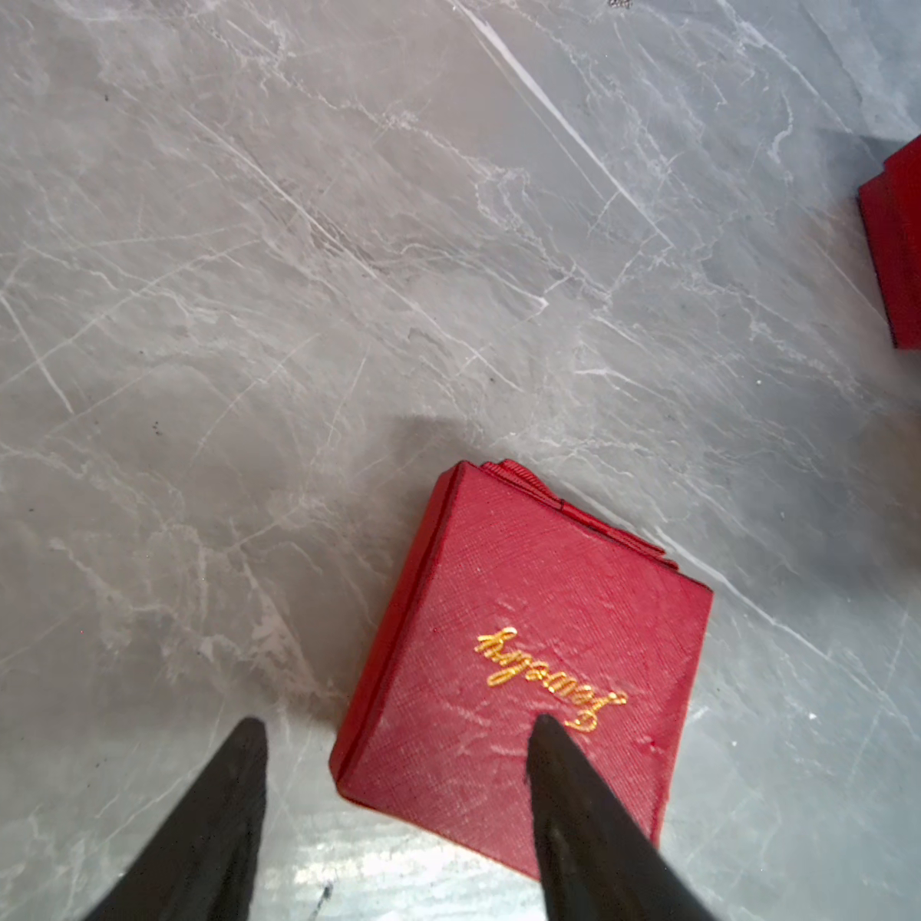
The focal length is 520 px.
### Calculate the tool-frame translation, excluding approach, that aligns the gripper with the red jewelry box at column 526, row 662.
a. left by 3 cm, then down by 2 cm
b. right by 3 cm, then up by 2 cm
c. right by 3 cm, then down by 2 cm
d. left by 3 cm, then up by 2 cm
c. right by 3 cm, then down by 2 cm

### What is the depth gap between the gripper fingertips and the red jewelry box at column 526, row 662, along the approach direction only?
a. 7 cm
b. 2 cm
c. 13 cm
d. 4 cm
d. 4 cm

